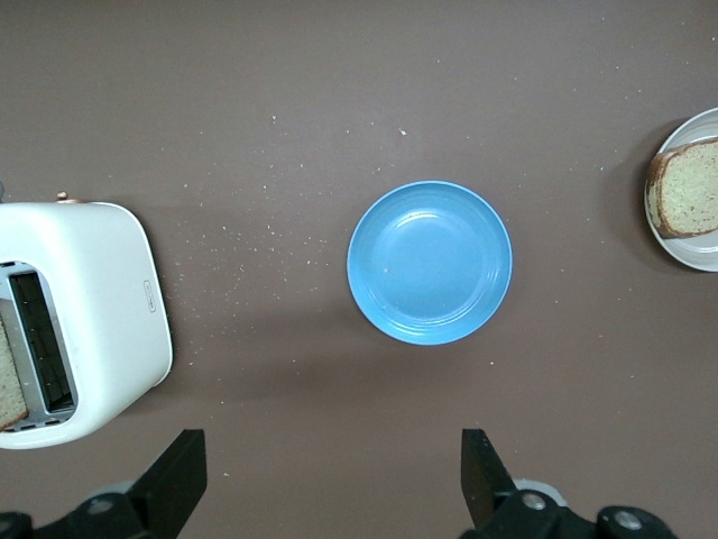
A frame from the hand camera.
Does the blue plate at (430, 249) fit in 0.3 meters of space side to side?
Yes
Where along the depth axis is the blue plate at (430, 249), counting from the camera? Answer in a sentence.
The depth is 0.535 meters.
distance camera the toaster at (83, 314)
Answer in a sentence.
The depth is 0.381 meters.
